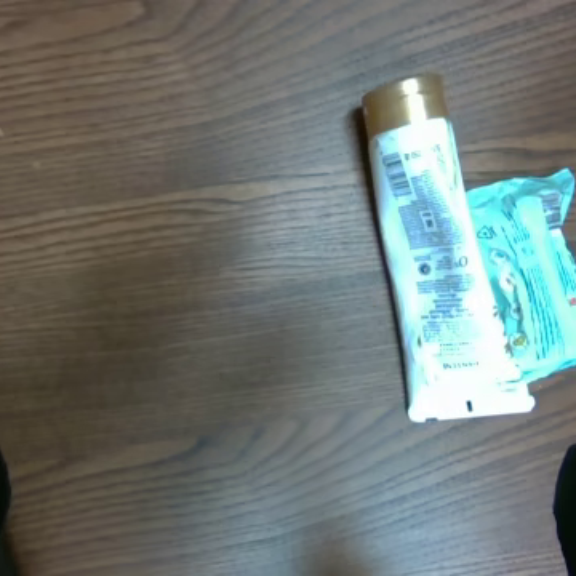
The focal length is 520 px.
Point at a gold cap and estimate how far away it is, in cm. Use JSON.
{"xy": [404, 103], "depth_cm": 29.3}
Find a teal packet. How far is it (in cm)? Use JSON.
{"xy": [549, 312], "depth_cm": 31.9}
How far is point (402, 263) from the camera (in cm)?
32.1
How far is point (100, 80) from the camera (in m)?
0.329
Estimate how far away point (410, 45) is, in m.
0.333
